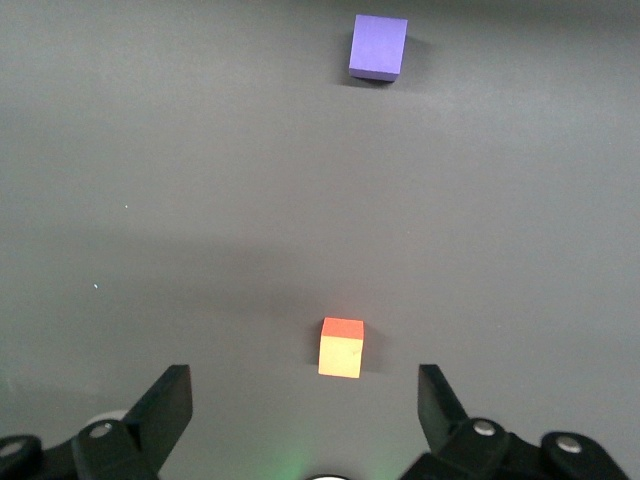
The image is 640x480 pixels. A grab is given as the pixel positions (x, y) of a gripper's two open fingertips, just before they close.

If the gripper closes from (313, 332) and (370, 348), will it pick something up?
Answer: Yes

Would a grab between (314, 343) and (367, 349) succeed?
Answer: Yes

